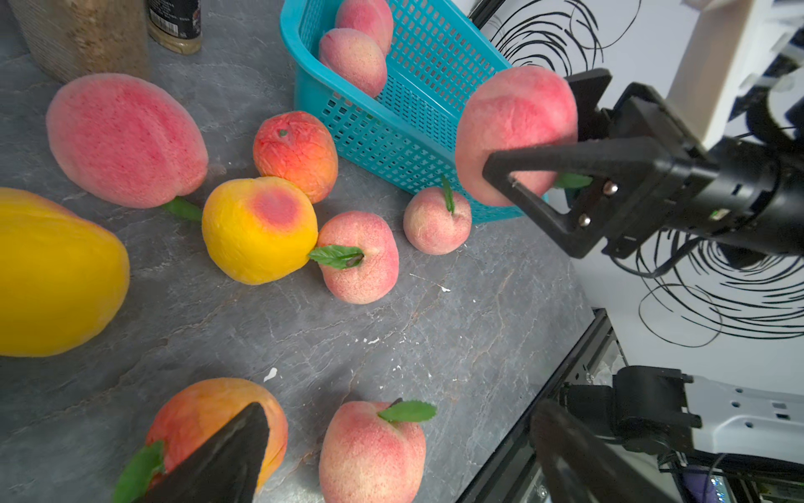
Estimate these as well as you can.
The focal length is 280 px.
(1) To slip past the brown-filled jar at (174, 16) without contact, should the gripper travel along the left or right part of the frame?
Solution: right
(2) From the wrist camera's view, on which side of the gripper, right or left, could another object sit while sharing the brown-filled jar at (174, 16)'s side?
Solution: left
